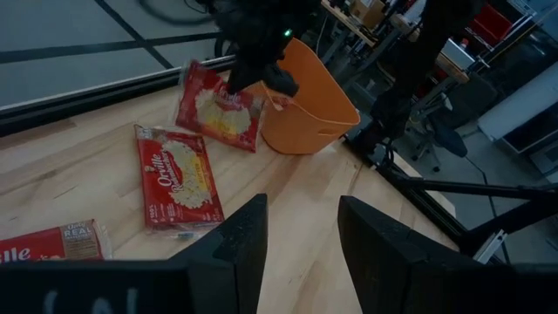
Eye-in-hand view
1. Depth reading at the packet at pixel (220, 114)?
44.3 cm
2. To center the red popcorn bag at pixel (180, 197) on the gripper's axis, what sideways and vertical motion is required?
left by 13.8 cm; down by 11.2 cm
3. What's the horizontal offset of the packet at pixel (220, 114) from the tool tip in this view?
left by 10.7 cm
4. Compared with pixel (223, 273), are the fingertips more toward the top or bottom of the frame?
top
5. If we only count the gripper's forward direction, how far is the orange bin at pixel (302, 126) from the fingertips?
39.6 cm
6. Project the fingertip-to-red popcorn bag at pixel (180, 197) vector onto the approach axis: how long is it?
22.3 cm
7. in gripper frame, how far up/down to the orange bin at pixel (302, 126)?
down by 6.0 cm
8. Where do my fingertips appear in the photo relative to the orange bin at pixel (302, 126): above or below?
below
